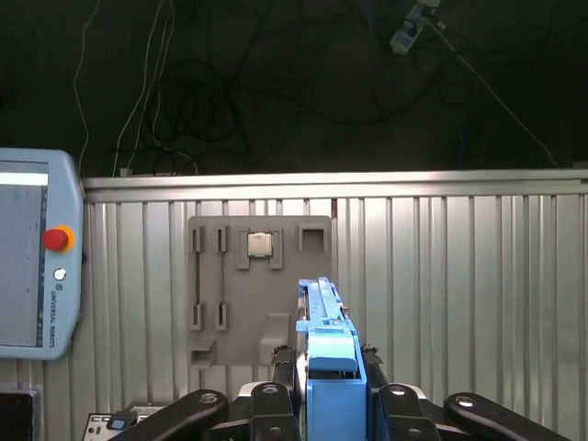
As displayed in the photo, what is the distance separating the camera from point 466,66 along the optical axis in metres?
1.35

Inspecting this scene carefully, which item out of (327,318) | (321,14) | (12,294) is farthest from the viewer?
(321,14)

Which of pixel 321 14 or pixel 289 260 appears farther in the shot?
pixel 321 14

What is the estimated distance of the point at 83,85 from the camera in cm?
138.8

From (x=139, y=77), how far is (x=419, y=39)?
106.7 cm

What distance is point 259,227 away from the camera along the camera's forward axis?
0.52 meters

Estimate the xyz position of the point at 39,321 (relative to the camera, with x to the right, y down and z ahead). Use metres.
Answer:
(-0.358, 0.135, 0.505)

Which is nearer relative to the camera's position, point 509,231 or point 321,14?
point 509,231

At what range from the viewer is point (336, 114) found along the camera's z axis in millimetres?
1353

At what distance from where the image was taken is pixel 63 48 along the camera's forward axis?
1.39m

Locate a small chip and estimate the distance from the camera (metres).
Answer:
(259, 243), 0.512 metres

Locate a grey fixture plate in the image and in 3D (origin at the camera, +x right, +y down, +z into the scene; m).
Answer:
(259,286), at (-0.050, 0.088, 0.525)

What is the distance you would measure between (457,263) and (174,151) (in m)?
1.14

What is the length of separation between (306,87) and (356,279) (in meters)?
1.01

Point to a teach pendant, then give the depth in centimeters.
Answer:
[28, 257], 50.4 centimeters

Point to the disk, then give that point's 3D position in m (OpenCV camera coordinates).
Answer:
(324,323), at (0.013, 0.043, 0.159)

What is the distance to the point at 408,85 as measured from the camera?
4.424ft

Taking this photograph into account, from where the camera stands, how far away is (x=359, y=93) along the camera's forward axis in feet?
4.43

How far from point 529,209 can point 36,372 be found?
77.1 cm

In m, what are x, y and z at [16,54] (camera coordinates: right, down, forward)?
(-1.079, -0.664, 1.402)

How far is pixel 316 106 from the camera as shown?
135.2 centimetres
